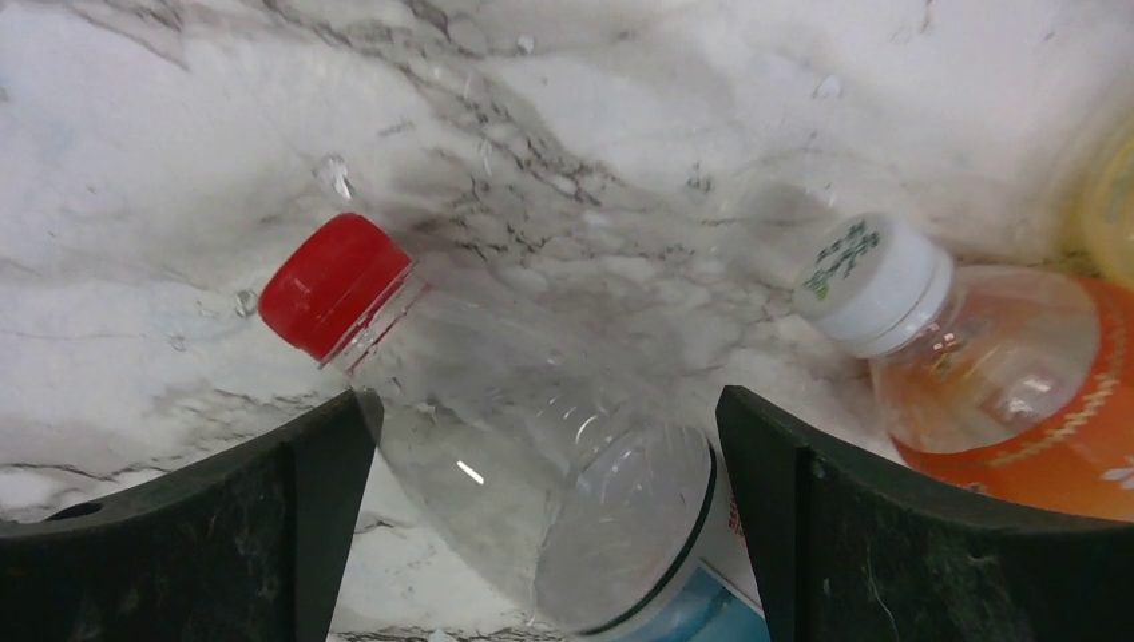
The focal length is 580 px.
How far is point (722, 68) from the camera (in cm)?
14.8
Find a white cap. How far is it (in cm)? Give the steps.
Pixel: (876, 280)
Endpoints: (831, 337), (914, 227)
Size in the image = √((914 - 831)² + (337 - 227)²) = 138 px
Real size ≈ 2.8 cm
Depth = focal length × real size / size in the image = 580 × 2.8 / 138 = 11.8 cm
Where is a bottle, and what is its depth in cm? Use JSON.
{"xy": [994, 344], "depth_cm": 12.5}
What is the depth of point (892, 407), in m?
0.141
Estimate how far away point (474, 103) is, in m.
0.148
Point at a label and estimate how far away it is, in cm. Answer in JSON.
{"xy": [1061, 468], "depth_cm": 11.9}
